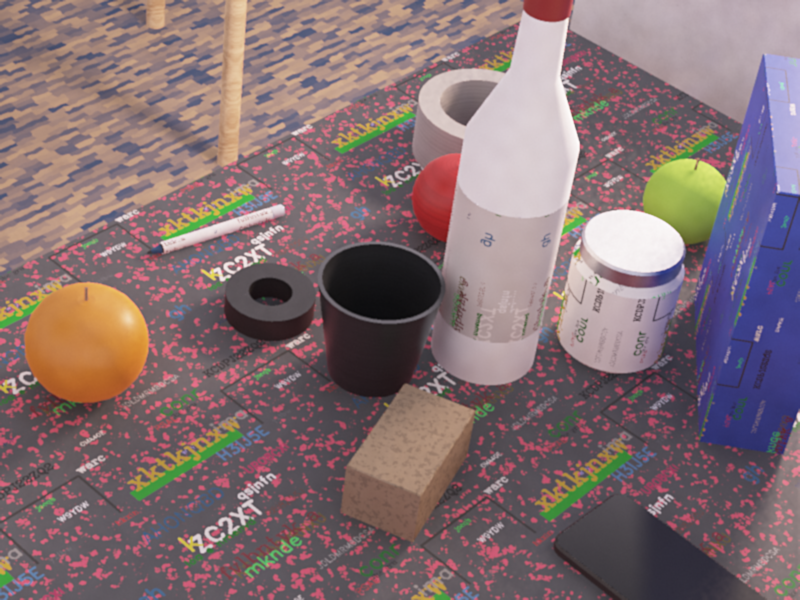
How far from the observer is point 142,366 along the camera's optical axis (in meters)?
1.147

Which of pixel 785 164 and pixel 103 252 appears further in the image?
pixel 103 252

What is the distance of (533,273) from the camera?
45.51 inches

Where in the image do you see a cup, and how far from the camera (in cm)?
[377,295], 121.6 cm

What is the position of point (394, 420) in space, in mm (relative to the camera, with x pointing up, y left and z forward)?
(-79, 4, 1113)

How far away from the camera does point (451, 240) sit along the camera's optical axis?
1.167m

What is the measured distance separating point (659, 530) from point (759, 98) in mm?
303

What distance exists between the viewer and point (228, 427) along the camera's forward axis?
3.785 feet

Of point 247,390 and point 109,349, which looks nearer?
point 109,349

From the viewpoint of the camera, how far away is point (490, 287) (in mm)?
1158

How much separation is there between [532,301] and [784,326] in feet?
0.561

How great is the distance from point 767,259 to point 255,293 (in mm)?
379

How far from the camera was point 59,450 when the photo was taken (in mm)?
1120

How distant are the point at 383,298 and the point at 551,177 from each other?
176mm

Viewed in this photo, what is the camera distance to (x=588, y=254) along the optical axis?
119.3cm

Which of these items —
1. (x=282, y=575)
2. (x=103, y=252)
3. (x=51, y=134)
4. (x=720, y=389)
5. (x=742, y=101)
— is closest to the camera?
(x=282, y=575)

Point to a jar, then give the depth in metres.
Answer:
(621, 292), 1.187 metres

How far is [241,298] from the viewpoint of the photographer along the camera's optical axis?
48.36 inches

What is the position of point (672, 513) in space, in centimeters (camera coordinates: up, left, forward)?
(-14.2, -18.2, 113.8)
